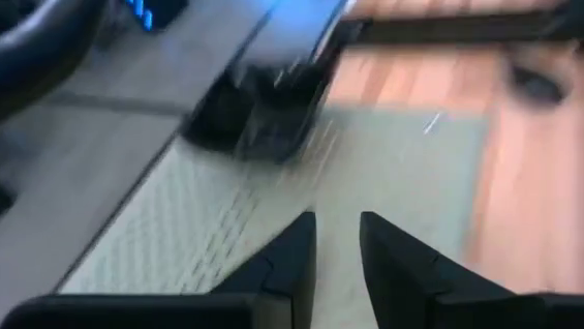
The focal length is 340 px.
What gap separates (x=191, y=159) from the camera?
0.872 feet

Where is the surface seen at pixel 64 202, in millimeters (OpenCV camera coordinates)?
(-1267, 212, 1919)

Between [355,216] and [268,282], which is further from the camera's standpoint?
[355,216]

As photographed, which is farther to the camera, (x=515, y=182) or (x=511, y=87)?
(x=511, y=87)

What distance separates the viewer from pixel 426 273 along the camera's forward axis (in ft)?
0.211

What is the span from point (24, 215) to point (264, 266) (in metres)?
2.426

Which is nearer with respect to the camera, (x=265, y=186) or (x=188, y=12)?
(x=265, y=186)

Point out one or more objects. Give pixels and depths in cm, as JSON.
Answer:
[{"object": "stand", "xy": [253, 111], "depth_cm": 23.2}]

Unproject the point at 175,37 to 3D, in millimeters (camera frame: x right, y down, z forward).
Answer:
(-964, -1049, 2839)

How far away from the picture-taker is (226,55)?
239.1 centimetres

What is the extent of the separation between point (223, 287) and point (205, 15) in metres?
3.243

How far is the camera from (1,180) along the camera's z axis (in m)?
2.255

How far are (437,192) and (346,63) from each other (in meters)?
0.387

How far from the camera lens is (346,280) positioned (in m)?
0.165

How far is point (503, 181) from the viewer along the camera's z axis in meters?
0.320

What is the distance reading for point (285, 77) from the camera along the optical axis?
0.229 m

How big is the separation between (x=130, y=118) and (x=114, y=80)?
0.657m

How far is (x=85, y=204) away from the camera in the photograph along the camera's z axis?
1851 millimetres
